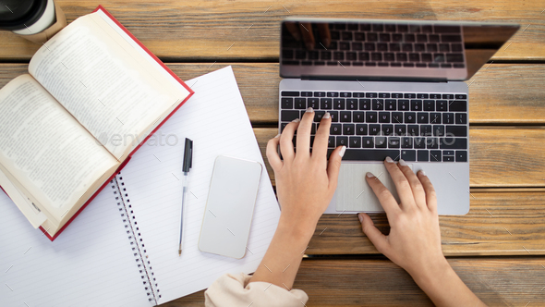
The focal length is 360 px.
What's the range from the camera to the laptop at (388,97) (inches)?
approximately 20.7 inches
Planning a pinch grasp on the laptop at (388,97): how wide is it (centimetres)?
approximately 29.3 centimetres
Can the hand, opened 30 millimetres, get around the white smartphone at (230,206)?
no
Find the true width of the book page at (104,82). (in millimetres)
approximately 123 millimetres
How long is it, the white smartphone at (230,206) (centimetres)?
approximately 14.0 centimetres
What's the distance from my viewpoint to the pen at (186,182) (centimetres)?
approximately 52.6 centimetres
